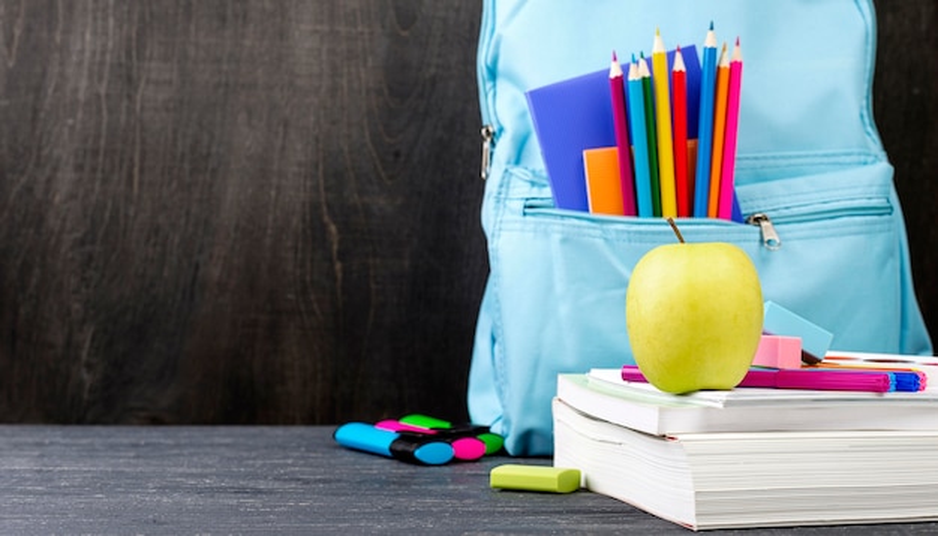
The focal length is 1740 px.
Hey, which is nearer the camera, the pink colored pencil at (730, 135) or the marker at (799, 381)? the marker
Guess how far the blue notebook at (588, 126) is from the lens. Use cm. approx. 117.3 cm
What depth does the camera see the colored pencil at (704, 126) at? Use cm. approx. 115.6 cm
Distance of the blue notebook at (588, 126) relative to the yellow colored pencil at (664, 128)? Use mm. approx. 53 mm
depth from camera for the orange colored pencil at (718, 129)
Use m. approx. 1.163 m
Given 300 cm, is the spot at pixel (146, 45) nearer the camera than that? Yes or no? yes
